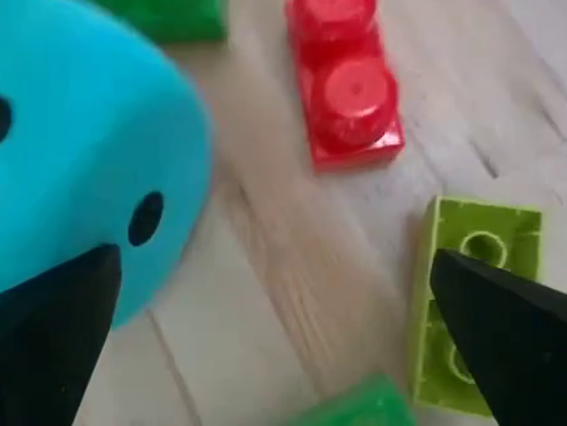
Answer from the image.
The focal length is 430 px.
1. Reading the image from its top edge downward, does the lime brick @ [450, 226] come after the small red brick @ [351, 71]?
yes
2. Taking the top-left corner as the origin, which would have the maximum y pixel coordinate, the small red brick @ [351, 71] or the lime brick @ [450, 226]?
the lime brick
3. In the camera image, with column numbers increasing leftward, does the lime brick @ [450, 226] have a larger or smaller column number than the gripper?
smaller
4. Which piece, right or left, would the small red brick @ [351, 71] land in if the picture were sliced top to bottom at a point between the lime brick @ [450, 226] and the small red brick @ [351, 71]?
left
